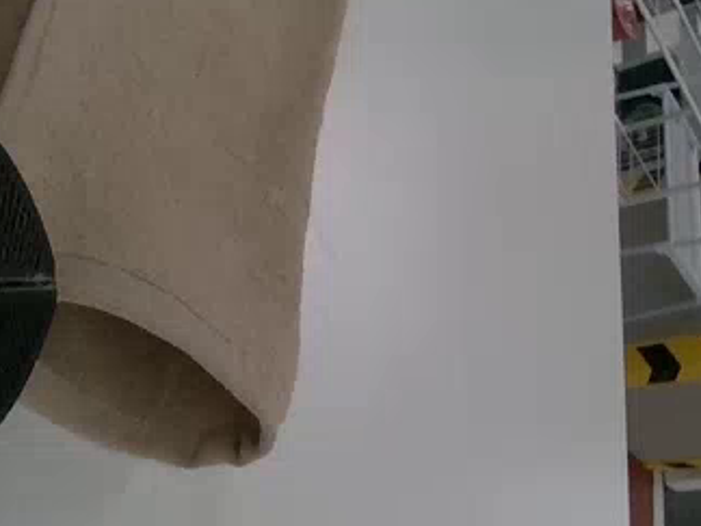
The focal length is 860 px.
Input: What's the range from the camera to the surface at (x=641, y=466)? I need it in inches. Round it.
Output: Around 121 inches.
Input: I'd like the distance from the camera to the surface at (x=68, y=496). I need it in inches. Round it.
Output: The camera is 11 inches from the surface at (x=68, y=496).
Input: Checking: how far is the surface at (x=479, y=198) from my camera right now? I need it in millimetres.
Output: 583 millimetres or so.
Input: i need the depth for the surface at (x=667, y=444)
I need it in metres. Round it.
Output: It's 2.88 metres away.
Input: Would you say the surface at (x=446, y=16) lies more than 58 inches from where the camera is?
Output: no
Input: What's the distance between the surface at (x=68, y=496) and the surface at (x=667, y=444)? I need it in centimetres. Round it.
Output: About 290 centimetres.
